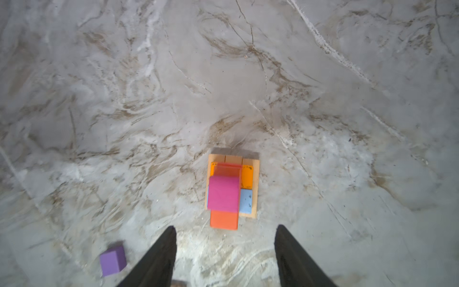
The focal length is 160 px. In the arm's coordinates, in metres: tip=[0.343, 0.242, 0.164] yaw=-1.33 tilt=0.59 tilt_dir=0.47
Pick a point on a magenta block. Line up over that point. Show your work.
Magenta block: pixel (223, 194)
Spot straight below the gripper: (233, 206)
Gap right in the image ≈ -0.009 m
Gap up in the image ≈ 0.010 m
Image right, in the arm's axes = (cos(yaw), sin(yaw)) = (cos(-1.33), sin(-1.33)) = (0.238, -0.971)
Image up, in the arm's axes = (-sin(yaw), cos(yaw)) = (0.971, 0.238)
Move = gap right × image right + gap up × image up = -0.009 × (0.238, -0.971) + 0.010 × (0.971, 0.238) = (0.008, 0.011) m
New position = tip + move = (0.343, 0.242) + (0.008, 0.011) = (0.351, 0.253) m
Distance to move = √(0.008² + 0.011²) = 0.014 m
Lined up before the move (within 0.02 m)? 0.014 < 0.02, so yes
